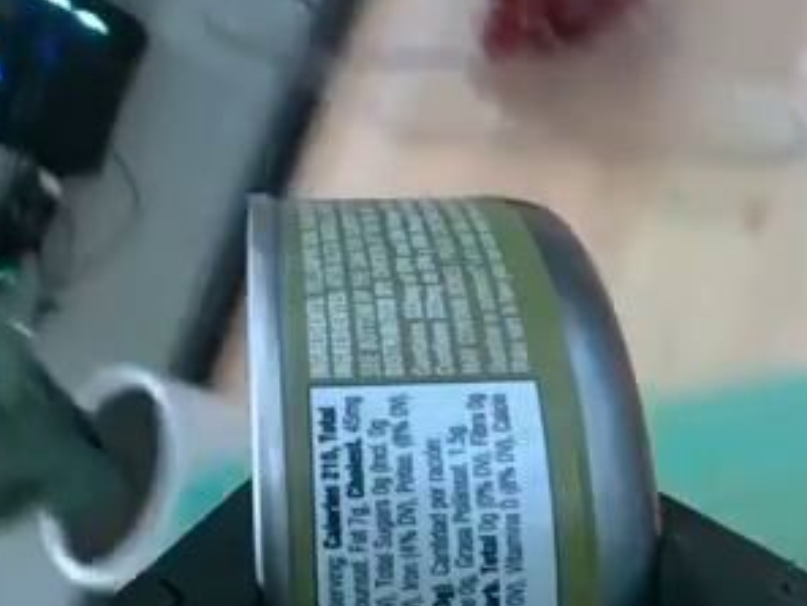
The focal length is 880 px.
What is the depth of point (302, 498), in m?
0.075
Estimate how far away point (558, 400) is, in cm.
8.0
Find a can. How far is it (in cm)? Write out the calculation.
Location: (457, 506)
Endpoints: (256, 508), (658, 508)
Size in the image = 658 - 256 = 402 px
True size ≈ 3.6 cm
Depth = focal length × true size / size in the image = 880 × 3.6 / 402 = 7.9 cm
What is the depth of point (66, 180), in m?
2.525
